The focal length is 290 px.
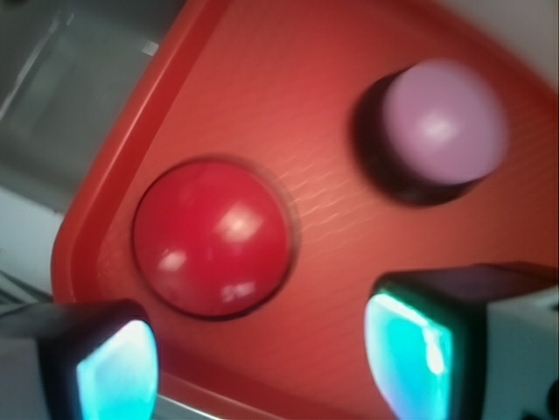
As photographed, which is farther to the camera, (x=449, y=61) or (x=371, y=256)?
(x=449, y=61)

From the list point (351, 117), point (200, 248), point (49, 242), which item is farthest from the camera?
point (351, 117)

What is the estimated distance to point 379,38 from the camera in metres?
0.191

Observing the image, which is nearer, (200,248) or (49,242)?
(200,248)

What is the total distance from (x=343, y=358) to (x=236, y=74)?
0.586ft

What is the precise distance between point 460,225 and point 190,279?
0.171 m

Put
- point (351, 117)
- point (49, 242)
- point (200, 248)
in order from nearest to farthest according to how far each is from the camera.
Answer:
1. point (200, 248)
2. point (49, 242)
3. point (351, 117)

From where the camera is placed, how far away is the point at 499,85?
7.98 inches

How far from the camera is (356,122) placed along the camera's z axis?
180mm

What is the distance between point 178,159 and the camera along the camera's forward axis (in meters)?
0.163

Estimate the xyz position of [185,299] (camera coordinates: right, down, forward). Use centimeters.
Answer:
(-3.6, 3.8, 12.6)

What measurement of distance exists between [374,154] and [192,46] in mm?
129

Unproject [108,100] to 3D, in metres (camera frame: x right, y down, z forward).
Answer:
(-0.092, -0.067, 0.164)

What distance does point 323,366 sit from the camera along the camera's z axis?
0.522 ft

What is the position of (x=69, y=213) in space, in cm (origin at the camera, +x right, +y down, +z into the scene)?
(-9.7, 0.0, 13.8)

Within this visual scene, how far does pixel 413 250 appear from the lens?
0.175m

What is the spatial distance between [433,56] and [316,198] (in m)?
0.140

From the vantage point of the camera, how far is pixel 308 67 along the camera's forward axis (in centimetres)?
18.1

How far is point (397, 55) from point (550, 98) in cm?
14.8

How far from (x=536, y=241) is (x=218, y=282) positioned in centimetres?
22.6

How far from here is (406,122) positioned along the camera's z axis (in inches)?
5.87

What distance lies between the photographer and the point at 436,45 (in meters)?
0.198

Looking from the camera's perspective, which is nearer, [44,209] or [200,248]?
[200,248]
